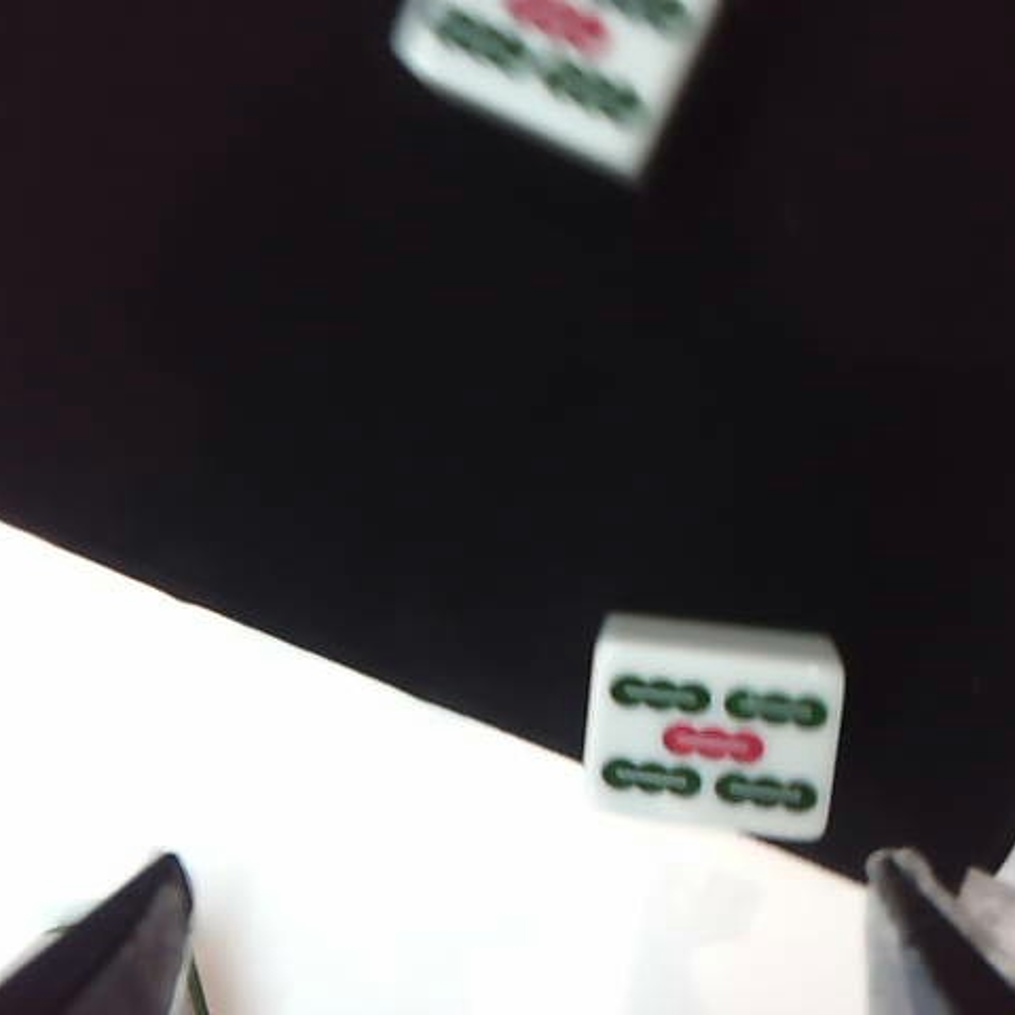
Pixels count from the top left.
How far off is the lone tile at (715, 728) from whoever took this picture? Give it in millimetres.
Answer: The camera is 170 mm from the lone tile at (715, 728).
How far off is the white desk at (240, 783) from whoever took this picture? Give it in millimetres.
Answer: The camera is 208 mm from the white desk at (240, 783).
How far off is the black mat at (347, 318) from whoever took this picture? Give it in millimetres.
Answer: The camera is 188 mm from the black mat at (347, 318).
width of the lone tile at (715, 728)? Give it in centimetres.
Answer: About 4.4 cm, judging by the image.
